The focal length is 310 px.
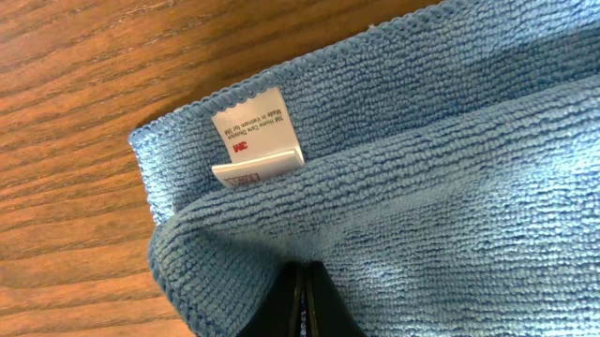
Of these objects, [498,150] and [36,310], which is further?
[36,310]

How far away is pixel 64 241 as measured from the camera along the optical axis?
0.108m

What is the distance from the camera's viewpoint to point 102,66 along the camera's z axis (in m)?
0.093

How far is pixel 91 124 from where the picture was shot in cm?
9.8

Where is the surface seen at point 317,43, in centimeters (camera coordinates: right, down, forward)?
(0.4, -3.5, 8.4)

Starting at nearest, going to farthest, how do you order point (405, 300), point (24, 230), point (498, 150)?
point (498, 150), point (405, 300), point (24, 230)

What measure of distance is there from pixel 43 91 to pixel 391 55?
0.356 feet

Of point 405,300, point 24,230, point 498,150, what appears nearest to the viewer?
point 498,150

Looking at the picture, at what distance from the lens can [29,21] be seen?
0.306ft

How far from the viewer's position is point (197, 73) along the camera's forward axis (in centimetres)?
9.0

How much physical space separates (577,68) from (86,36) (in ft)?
0.444

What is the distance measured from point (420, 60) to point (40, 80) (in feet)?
0.380

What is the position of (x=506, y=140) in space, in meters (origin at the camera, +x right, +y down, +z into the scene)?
(0.045, -0.006, 0.067)

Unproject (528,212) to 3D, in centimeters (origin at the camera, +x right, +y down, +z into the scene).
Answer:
(5.9, 1.1, 7.9)

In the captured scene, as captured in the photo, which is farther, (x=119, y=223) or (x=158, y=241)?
(x=119, y=223)

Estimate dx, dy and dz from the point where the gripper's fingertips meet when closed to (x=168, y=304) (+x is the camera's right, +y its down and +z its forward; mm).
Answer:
(-47, 15, 13)

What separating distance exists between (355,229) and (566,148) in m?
0.052

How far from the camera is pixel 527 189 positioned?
0.078 m

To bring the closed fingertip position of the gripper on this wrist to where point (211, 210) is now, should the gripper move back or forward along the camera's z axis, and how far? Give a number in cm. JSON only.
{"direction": "back", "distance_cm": 1.9}

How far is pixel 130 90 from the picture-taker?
9.4 centimetres

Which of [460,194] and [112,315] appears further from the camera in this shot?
[112,315]

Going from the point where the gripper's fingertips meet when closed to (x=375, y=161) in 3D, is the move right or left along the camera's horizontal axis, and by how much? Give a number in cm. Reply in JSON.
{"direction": "right", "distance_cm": 1.8}

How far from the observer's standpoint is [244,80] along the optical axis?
88 mm

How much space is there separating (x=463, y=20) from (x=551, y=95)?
0.088 ft

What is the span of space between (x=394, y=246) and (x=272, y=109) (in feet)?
0.169

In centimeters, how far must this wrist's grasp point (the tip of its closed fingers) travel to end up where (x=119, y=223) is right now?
6.4

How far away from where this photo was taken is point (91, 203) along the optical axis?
0.340ft
